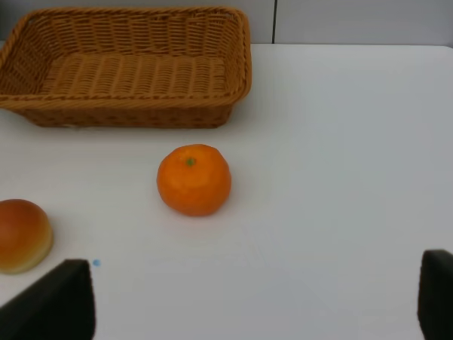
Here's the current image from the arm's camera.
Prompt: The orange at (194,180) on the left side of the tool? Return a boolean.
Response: true

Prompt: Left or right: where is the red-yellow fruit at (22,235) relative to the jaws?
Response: I'd say left.

